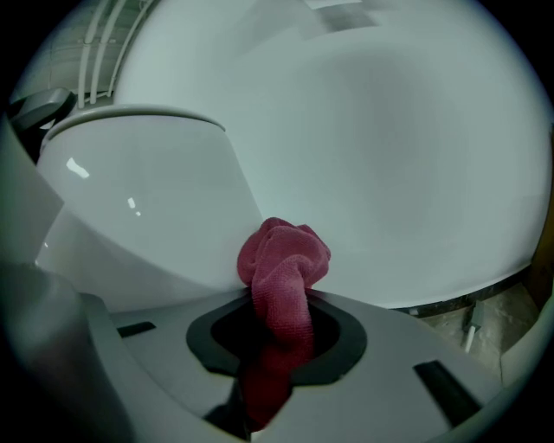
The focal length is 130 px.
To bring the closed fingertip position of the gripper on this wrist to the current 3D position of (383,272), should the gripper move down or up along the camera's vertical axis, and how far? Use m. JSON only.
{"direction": "down", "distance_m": 0.062}

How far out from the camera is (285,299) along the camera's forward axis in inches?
2.81

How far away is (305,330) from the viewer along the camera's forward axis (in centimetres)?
6.4

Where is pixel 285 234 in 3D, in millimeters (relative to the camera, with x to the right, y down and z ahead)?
(5, 8, 102)

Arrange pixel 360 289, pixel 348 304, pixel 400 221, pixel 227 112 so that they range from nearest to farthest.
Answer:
pixel 348 304 → pixel 400 221 → pixel 227 112 → pixel 360 289

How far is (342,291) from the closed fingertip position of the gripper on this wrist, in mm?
304

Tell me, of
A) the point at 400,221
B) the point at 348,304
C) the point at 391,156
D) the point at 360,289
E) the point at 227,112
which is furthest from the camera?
the point at 360,289

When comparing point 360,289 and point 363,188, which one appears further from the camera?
point 360,289

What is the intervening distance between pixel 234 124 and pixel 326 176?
0.24 metres

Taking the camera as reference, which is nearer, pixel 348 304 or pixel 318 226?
pixel 348 304

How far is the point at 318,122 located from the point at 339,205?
0.16 m

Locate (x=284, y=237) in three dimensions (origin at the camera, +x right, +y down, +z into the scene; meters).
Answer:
(0.004, 0.011, 0.101)

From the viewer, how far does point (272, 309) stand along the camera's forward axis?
7.1cm

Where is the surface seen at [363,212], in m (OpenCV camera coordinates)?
(0.160, -0.022, 0.223)

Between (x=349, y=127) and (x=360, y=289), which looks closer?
(x=349, y=127)

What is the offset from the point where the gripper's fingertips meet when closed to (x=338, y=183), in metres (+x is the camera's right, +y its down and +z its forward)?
(0.116, -0.127, 0.117)

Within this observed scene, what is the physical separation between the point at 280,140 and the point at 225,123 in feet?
0.52

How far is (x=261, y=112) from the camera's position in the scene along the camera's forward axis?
219 millimetres

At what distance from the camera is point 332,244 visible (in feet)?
0.90

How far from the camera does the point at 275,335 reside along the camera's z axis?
66 millimetres

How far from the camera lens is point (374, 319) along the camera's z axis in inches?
1.93

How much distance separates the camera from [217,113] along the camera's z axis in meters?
0.25

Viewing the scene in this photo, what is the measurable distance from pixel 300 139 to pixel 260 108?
4.48 inches

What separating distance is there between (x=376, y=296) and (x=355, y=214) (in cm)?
24.6

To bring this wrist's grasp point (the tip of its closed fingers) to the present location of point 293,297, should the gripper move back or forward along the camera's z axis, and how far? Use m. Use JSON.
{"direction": "back", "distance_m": 0.034}

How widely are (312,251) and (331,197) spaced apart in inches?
6.72

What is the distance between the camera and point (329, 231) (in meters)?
0.27
